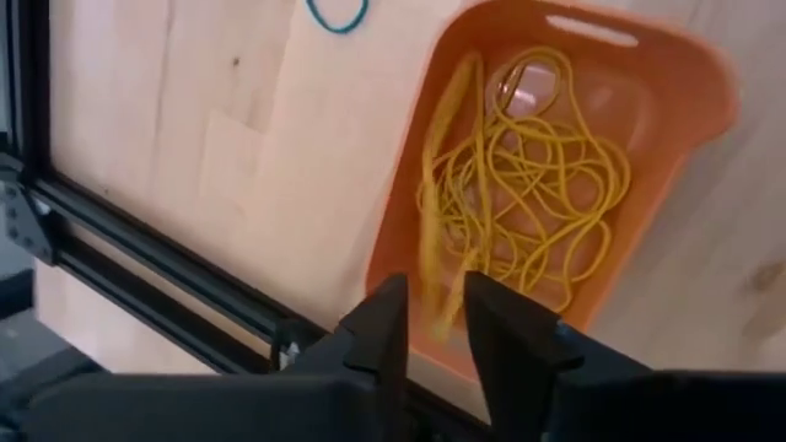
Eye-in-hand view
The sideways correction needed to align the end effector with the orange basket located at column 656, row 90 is 4.0 in to the right.
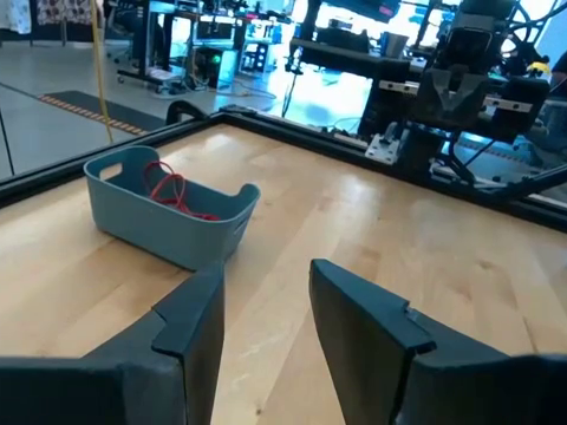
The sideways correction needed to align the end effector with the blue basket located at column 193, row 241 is 1.7 in to the left.
